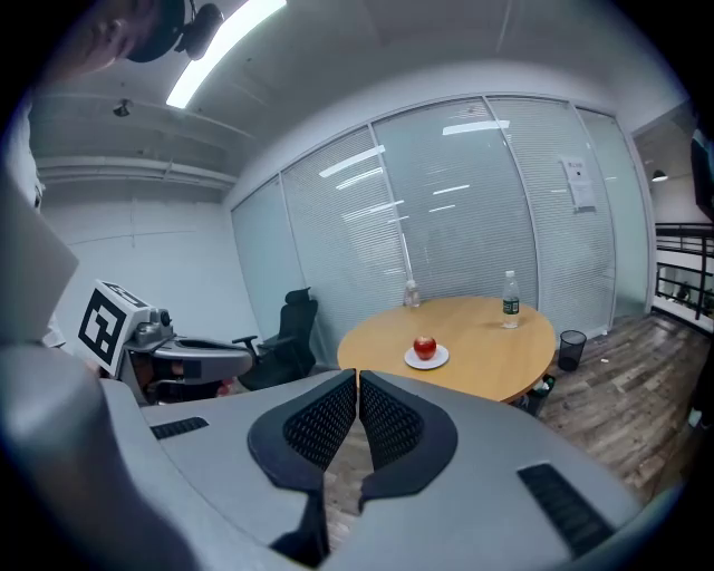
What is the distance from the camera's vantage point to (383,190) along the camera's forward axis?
4.176ft

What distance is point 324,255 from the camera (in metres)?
1.573

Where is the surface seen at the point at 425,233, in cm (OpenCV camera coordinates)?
(52.4, -40.4, 122.3)

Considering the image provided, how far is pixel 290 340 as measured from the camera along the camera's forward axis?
1.171 m

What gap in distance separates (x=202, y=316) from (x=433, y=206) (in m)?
2.695

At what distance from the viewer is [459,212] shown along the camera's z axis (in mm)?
1102

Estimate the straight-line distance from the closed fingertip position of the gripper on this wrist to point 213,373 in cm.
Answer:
13.6

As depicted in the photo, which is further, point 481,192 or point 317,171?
point 317,171

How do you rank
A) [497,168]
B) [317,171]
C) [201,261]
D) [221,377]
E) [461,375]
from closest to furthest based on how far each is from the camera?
[221,377] < [461,375] < [497,168] < [317,171] < [201,261]

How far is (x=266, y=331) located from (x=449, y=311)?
2.202 meters

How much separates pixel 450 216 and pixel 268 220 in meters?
1.873

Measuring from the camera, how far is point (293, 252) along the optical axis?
169.7 cm

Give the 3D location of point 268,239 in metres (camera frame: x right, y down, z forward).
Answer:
(-1.050, -0.547, 1.806)

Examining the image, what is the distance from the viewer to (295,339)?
1.168 meters

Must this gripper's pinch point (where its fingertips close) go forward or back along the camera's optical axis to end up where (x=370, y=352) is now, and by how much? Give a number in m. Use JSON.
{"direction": "forward", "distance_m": 0.556}

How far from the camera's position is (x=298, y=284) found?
5.722 feet

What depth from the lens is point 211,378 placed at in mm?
120

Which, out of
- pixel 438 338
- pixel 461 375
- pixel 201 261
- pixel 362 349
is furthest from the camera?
pixel 201 261

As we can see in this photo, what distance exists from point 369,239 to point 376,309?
61.4 centimetres

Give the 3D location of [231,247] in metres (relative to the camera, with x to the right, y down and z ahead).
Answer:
(-1.806, -0.555, 2.052)

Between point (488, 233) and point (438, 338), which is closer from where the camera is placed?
point (438, 338)

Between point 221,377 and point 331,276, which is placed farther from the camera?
point 331,276

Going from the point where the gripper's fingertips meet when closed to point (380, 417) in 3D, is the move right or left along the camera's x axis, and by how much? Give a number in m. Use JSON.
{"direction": "right", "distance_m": 0.020}

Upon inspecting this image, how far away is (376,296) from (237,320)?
187.3 centimetres

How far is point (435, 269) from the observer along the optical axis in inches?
48.79

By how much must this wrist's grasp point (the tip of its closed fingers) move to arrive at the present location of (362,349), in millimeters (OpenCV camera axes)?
(25, 225, 600)

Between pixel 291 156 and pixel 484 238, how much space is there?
203.8 cm
